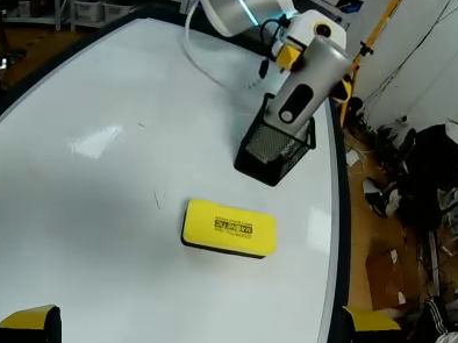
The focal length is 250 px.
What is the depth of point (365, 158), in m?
1.867
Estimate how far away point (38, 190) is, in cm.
26.0
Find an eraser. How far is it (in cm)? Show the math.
Position in the image: (228, 228)
Endpoints: (184, 220), (275, 237)
Apparent size = √((275 − 184)² + (237 − 220)²) = 93 px
True size ≈ 10.9 cm
Depth = focal length × true size ÷ apparent size = 250 × 10.9 ÷ 93 = 29.3 cm
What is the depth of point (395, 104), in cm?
180.6
